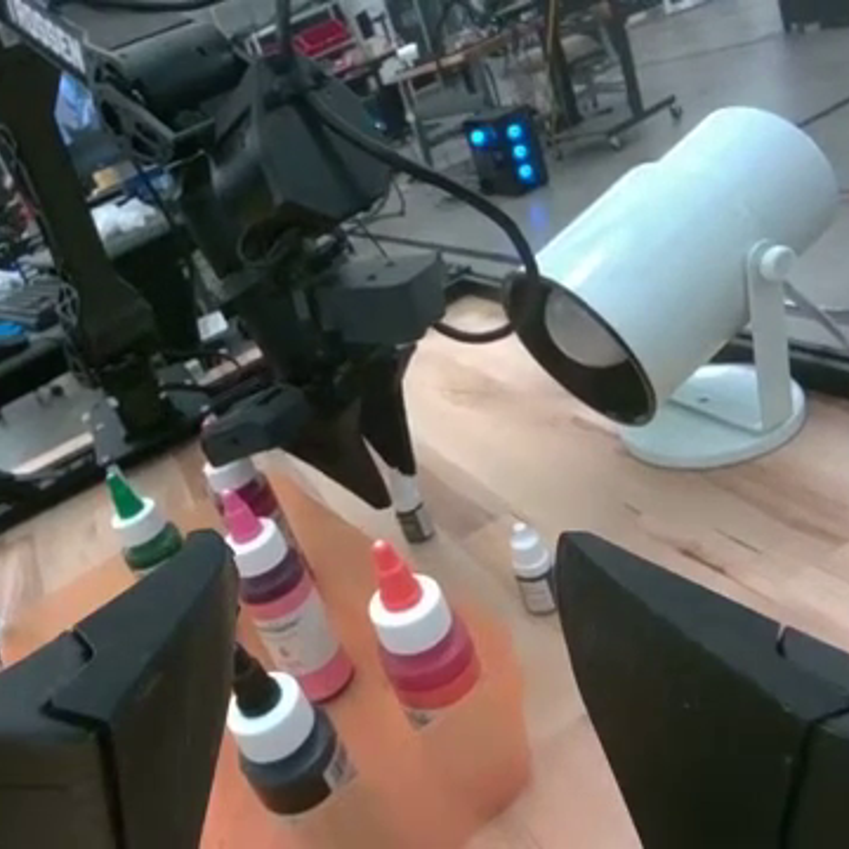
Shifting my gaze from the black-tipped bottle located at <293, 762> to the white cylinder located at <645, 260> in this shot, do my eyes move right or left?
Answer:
right
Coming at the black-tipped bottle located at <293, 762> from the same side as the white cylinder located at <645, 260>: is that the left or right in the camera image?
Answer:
right
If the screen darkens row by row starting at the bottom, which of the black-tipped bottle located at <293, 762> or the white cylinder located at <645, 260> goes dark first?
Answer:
the black-tipped bottle
